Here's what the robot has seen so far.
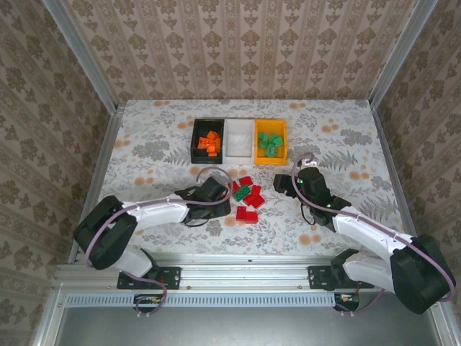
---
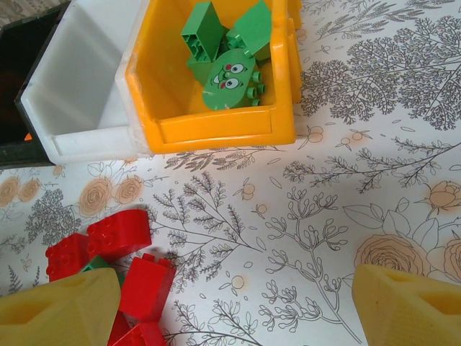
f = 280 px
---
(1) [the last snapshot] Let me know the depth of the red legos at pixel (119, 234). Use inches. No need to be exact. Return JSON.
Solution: {"estimate_in": 9}
